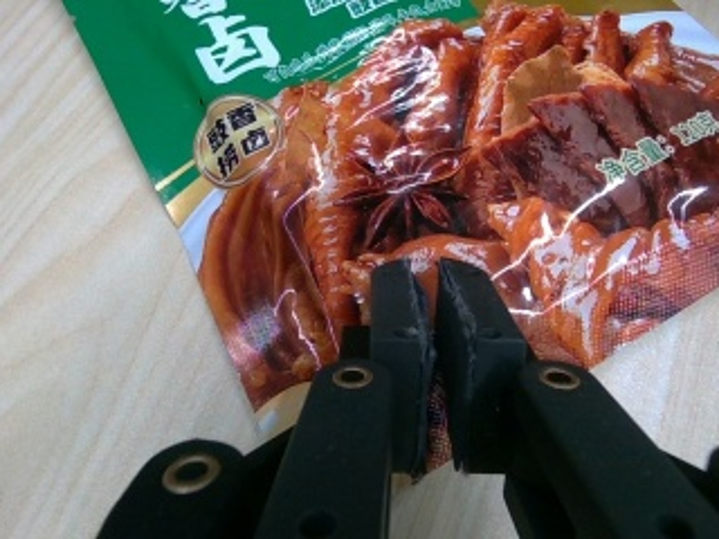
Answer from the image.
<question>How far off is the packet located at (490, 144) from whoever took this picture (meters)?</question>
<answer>about 0.118 m</answer>
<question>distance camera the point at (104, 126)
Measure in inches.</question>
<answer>about 5.6 in</answer>
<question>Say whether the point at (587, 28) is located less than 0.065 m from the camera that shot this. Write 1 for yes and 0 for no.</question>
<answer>0</answer>
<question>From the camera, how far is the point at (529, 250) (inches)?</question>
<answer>about 4.3 in</answer>
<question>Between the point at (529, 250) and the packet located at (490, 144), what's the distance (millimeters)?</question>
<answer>about 28 mm</answer>
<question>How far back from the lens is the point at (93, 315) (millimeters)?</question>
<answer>about 120 mm</answer>
